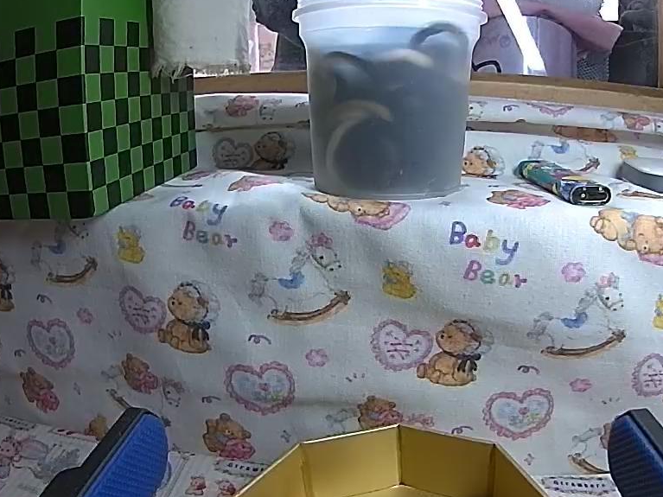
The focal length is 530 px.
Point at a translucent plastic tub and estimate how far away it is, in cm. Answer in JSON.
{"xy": [386, 41], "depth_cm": 22.2}
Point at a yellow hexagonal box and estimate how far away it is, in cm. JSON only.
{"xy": [454, 489], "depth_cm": 24.1}
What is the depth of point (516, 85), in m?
0.359
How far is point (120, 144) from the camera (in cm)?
23.4
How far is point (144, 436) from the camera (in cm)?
9.5
